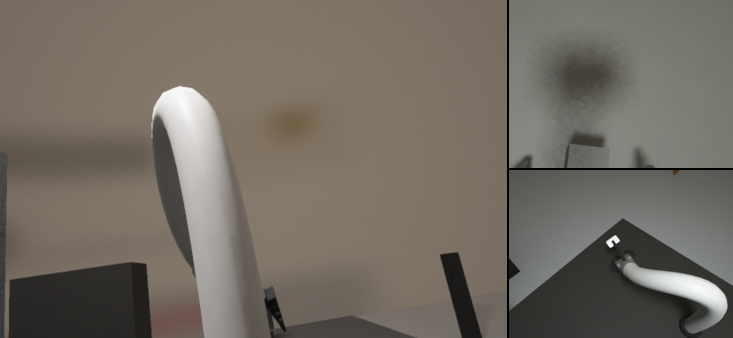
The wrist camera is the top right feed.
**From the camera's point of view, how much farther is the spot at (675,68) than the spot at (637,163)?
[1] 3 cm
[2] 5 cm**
[2] 5 cm

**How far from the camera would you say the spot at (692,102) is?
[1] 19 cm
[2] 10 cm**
[1] 19 cm

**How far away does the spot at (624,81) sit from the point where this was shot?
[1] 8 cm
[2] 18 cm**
[2] 18 cm

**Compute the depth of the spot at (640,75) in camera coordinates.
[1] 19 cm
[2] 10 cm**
[1] 19 cm

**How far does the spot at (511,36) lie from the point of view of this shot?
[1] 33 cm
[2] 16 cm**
[2] 16 cm

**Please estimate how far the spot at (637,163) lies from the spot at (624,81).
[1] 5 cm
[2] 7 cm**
[2] 7 cm

